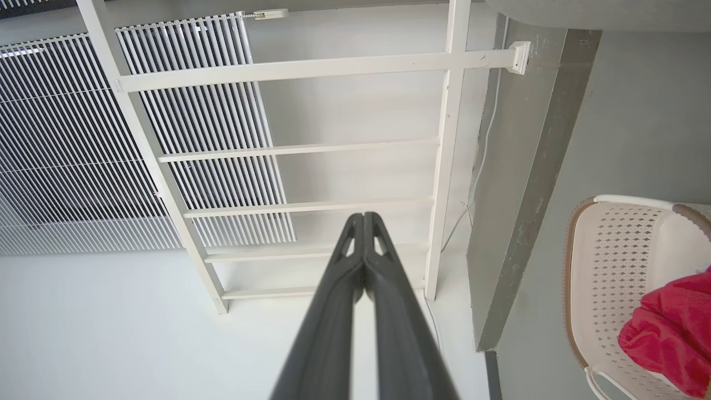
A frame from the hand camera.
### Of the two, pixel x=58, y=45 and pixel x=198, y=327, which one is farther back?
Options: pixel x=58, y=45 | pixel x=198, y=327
pixel x=198, y=327

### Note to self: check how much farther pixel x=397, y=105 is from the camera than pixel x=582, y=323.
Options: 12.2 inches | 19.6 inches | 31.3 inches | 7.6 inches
19.6 inches

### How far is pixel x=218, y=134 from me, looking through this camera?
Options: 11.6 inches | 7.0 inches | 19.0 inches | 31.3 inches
31.3 inches

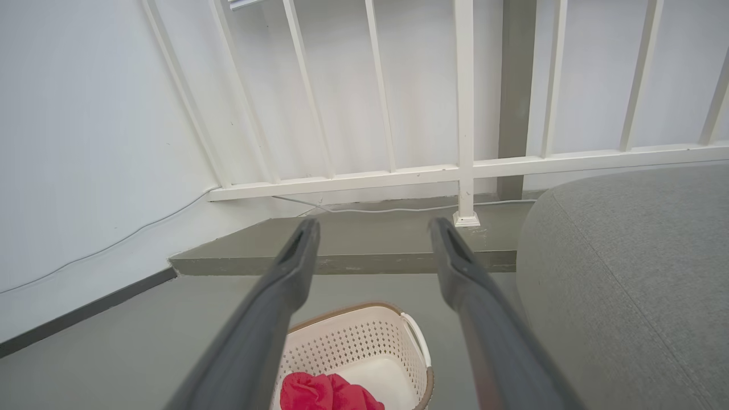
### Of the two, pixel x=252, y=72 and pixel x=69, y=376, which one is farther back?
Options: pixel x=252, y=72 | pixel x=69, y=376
pixel x=252, y=72

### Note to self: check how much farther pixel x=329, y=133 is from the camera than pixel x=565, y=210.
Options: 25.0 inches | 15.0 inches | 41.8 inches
25.0 inches

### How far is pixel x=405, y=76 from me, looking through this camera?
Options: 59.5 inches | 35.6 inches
35.6 inches

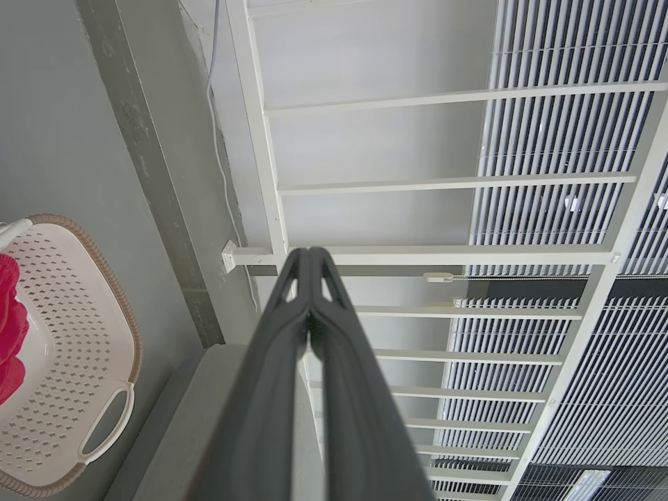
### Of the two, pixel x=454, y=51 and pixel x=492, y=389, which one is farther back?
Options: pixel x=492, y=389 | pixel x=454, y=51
pixel x=492, y=389

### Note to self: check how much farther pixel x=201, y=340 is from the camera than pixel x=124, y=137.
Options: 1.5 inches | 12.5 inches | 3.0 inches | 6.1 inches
12.5 inches

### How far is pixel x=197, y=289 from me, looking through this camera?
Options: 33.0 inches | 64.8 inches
33.0 inches

